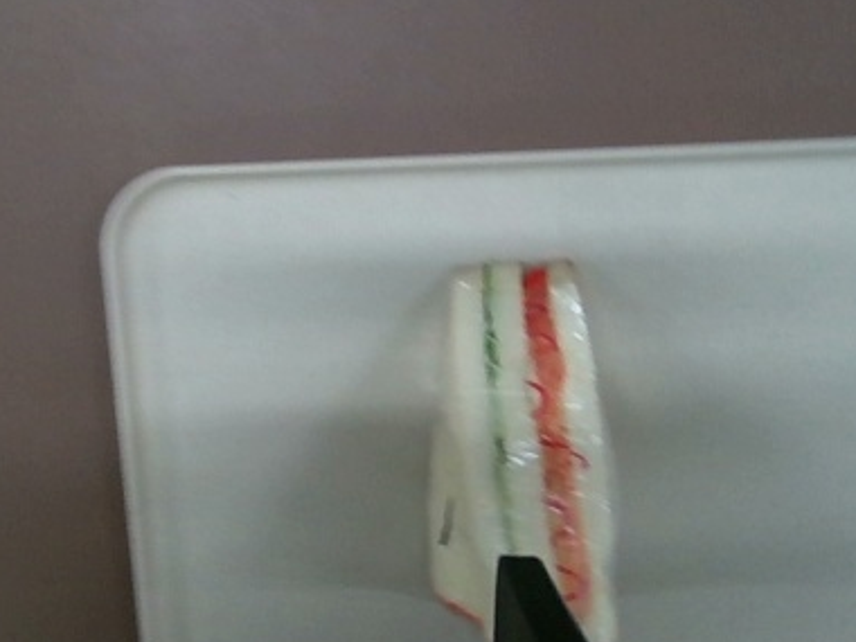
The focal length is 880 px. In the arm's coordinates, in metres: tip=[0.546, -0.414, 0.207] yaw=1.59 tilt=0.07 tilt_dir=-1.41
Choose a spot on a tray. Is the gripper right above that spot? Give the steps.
Tray: at (284, 408)
Going straight down, the gripper lands at: (314, 326)
Gap right in the picture ≈ -0.014 m
Gap up in the picture ≈ -0.036 m
Picture right, in the arm's axes = (cos(yaw), sin(yaw)) = (cos(1.59), sin(1.59)) = (-0.019, 1.000)
Picture up, in the arm's axes = (-sin(yaw), cos(yaw)) = (-1.000, -0.019)
Move = gap right × picture right + gap up × picture up = -0.014 × (-0.019, 1.000) + (-0.036) × (-1.000, -0.019) = (0.036, -0.013) m
Goal = tip + move = (0.546, -0.414) + (0.036, -0.013) = (0.582, -0.427) m
Length of the move = √(0.036² + (-0.013)²) = 0.038 m
Lined up (within 0.02 m)? 0.038 ≥ 0.02, so no
